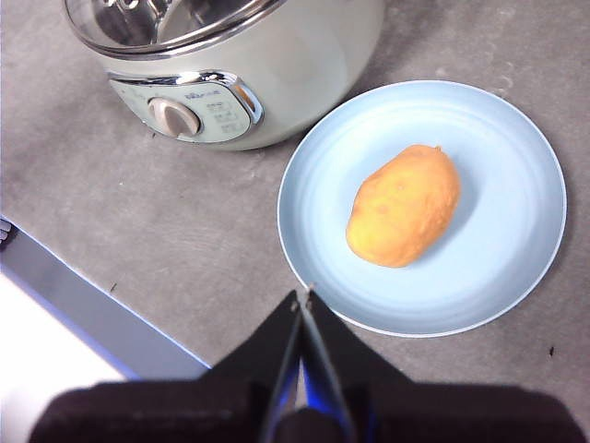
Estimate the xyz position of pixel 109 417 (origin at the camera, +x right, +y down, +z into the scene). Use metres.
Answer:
(-0.024, 0.025, 0.052)

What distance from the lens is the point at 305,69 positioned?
0.303m

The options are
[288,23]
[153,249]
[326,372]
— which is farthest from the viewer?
[153,249]

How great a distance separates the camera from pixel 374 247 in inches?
10.67

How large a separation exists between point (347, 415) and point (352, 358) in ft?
0.056

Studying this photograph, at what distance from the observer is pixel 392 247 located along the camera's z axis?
26.8 cm

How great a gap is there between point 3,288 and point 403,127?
0.420 m

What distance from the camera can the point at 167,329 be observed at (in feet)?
1.145

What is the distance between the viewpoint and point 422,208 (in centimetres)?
26.5

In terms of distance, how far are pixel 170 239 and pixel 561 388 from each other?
0.319 m

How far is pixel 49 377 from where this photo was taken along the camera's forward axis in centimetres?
36.7

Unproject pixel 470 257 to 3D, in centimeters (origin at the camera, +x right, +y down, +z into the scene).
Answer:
(11.9, 2.7, 29.5)

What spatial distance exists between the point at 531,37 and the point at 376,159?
0.166 m

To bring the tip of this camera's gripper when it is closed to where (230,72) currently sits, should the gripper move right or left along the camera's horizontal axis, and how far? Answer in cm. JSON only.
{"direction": "left", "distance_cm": 4.8}

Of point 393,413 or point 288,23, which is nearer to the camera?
point 393,413

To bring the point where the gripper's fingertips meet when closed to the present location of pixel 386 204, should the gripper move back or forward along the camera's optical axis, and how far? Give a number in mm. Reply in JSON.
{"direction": "forward", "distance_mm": 135}

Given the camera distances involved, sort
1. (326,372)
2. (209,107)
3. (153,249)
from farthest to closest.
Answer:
1. (153,249)
2. (209,107)
3. (326,372)

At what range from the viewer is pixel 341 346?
9.3 cm

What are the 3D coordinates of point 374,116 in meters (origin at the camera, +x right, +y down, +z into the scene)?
(0.061, -0.087, 0.351)

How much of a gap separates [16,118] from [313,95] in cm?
40.7

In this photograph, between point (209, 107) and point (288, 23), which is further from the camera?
point (209, 107)

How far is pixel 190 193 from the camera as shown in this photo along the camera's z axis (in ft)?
1.291

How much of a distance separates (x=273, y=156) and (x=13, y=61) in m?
0.435

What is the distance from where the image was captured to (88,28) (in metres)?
0.312

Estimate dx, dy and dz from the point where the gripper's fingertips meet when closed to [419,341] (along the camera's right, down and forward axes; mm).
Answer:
(81, 58, 155)

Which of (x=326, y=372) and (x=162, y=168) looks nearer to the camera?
(x=326, y=372)

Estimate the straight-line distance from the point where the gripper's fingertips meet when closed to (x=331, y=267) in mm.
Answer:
189
